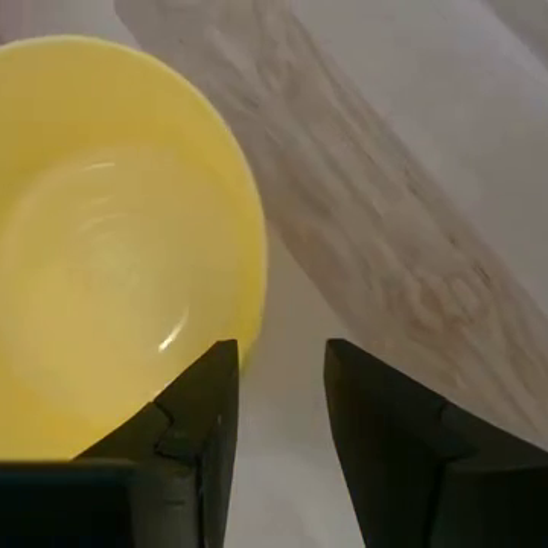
(1) Forward distance along the tool axis, fingertips to the yellow bowl at [52, 256]?
Options: 51 millimeters | 93 millimeters | 27 millimeters | 15 millimeters
Solution: 51 millimeters
(2) How far laterally do the gripper fingers have to travel to be aligned with the yellow bowl at [52, 256]?
Options: right 69 millimeters | left 69 millimeters
Solution: left 69 millimeters
(3) wrist cam: the yellow bowl at [52, 256] above or below the jaws' center line, how far
Solution: up 9 millimeters
